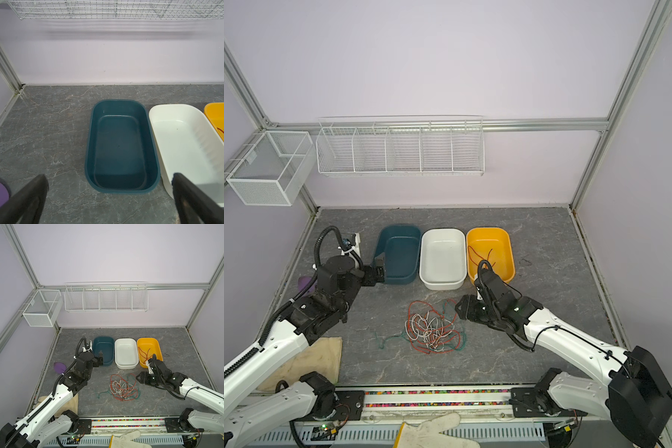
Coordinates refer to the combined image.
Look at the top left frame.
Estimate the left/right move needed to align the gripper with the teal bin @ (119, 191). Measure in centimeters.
It's 2.6 cm to the right.
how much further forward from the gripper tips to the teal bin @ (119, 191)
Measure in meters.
Still 0.091 m.
